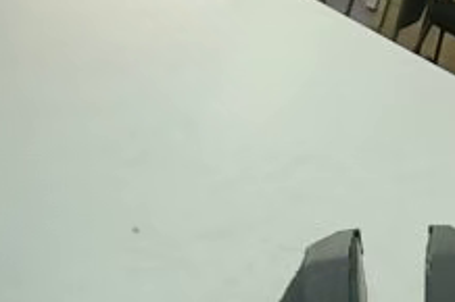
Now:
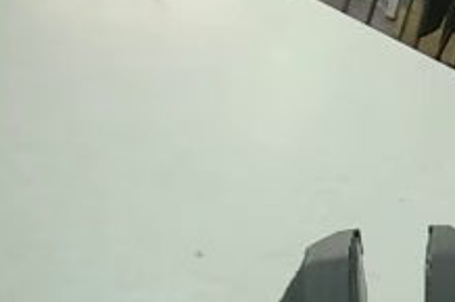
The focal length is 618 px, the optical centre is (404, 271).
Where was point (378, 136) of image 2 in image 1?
[350, 123]
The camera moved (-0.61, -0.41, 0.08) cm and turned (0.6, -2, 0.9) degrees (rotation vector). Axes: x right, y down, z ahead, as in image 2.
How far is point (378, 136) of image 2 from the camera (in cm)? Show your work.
Same point in image 1: (350, 123)
Lens distortion: small
With the camera's turn undone = (350, 123) rotated by (-0.6, 2, -0.9) degrees = (370, 131)
Parallax in x = 370 − 378 = -8 px, too small to triangulate
Estimated depth ≈ 45.8 cm
